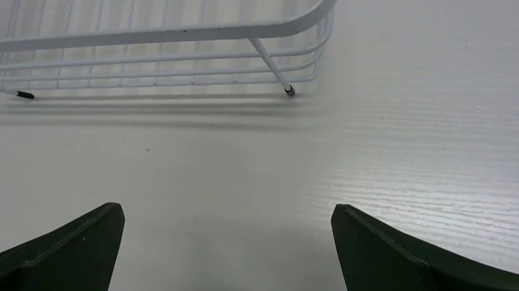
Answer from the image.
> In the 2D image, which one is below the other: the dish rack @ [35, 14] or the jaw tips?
the jaw tips
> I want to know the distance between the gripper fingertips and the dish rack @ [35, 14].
about 0.307 metres
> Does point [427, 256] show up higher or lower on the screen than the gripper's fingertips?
lower
